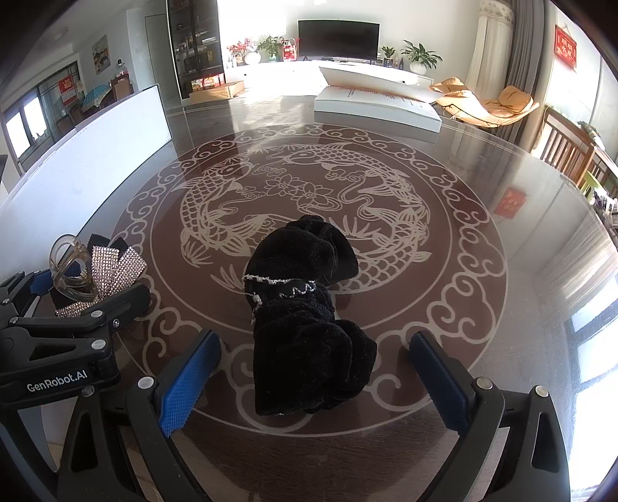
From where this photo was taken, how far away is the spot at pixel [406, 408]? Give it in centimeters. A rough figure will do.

10cm

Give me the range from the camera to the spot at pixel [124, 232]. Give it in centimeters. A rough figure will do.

18cm

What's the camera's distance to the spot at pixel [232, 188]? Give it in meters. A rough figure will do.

0.20m

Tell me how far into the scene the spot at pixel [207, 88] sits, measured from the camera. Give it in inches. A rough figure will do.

80in

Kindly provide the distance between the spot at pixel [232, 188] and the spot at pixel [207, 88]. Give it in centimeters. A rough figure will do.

299cm

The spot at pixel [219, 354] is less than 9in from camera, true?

Yes

